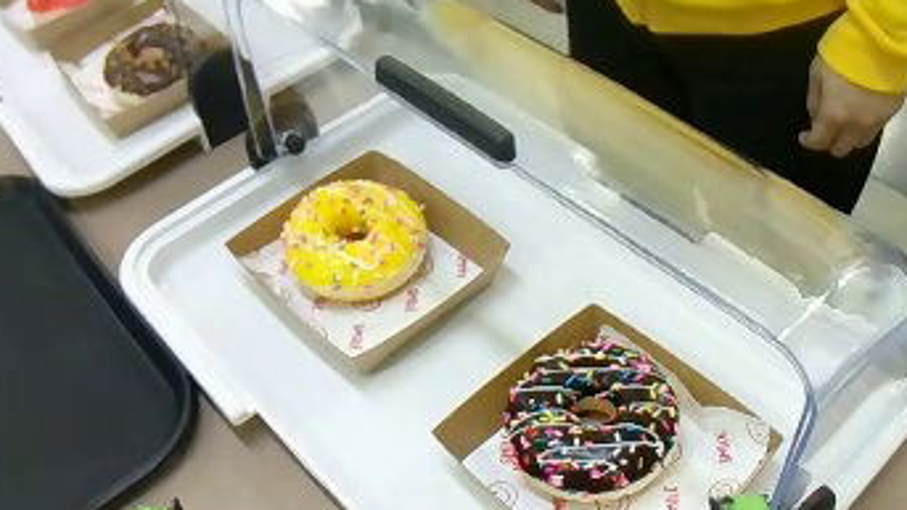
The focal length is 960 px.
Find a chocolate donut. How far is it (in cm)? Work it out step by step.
Location: (591, 413)
Edges: (513, 447), (673, 392)
Apparent span = sqrt((673 - 513)^2 + (447 - 392)^2) = 169 px
Actual span ≈ 9.0 cm
Distance from the camera = focal length * actual span / apparent span = 960 * 9.0 / 169 = 51.1 cm
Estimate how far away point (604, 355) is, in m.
0.519
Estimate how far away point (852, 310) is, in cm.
37.8
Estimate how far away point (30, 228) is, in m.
0.677
